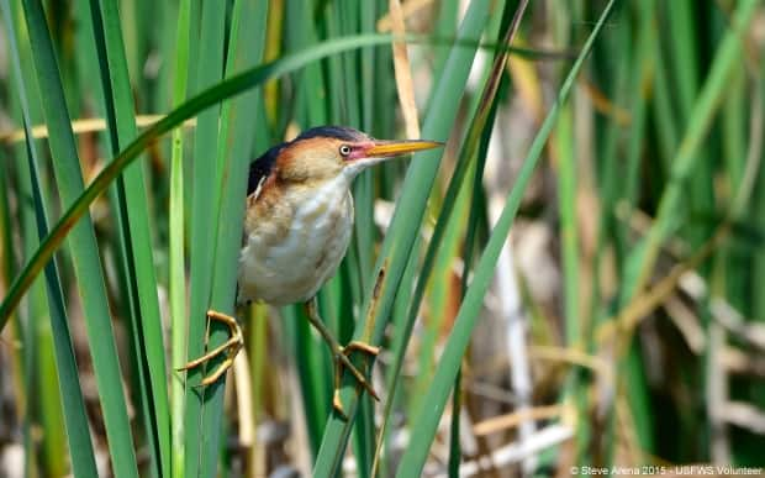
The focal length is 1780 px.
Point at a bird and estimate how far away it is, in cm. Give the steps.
Position in the image: (301, 232)
Edges: (210, 383), (338, 126)
Size in the image = sqrt((338 - 210)^2 + (383 - 126)^2) = 287 px
Actual size ≈ 16.0 cm
Depth = focal length * actual size / size in the image = 1780 * 16.0 / 287 = 99.2 cm
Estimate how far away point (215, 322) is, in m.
0.849
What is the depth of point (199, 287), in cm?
81.6
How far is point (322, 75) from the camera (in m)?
1.018
